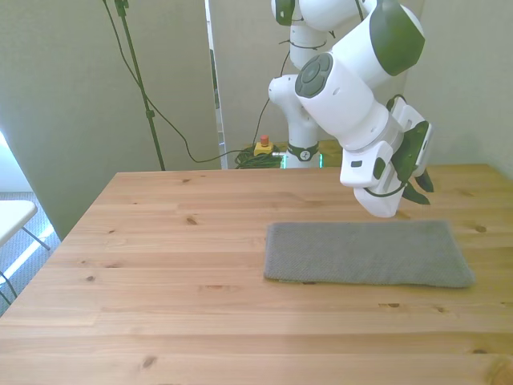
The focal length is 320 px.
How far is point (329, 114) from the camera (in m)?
0.445
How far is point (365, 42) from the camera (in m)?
0.458
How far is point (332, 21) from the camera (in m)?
0.629
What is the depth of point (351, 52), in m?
0.473
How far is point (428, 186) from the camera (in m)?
0.591
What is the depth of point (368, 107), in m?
0.447
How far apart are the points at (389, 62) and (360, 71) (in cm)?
4.2
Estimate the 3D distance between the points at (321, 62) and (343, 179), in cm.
18.3
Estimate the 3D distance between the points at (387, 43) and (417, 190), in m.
0.261
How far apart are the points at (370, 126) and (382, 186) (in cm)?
10.6
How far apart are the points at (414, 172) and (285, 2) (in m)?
0.500
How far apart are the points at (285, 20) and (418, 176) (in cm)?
50.8
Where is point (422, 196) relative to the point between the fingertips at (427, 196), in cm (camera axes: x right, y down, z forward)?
-2.3, 0.1, -2.7
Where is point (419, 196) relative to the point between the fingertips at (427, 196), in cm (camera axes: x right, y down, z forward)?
-3.2, 0.0, -3.3
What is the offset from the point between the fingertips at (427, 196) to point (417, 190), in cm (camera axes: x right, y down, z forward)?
-3.9, -1.0, -3.7
